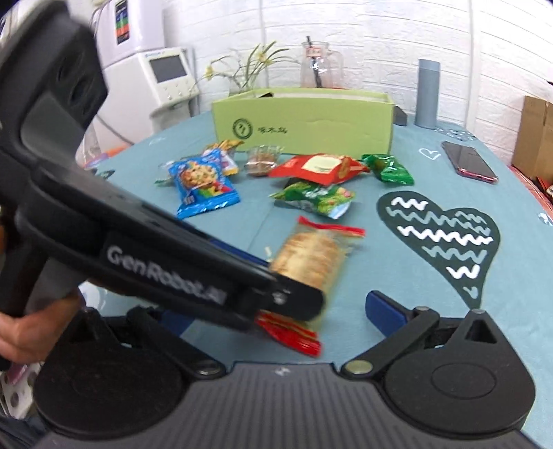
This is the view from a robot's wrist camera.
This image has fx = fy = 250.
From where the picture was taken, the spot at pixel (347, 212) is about 26 centimetres away.
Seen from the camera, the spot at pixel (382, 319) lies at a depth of 12 centimetres.
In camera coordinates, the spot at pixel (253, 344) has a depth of 15 centimetres.
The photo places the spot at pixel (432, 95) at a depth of 50 centimetres.
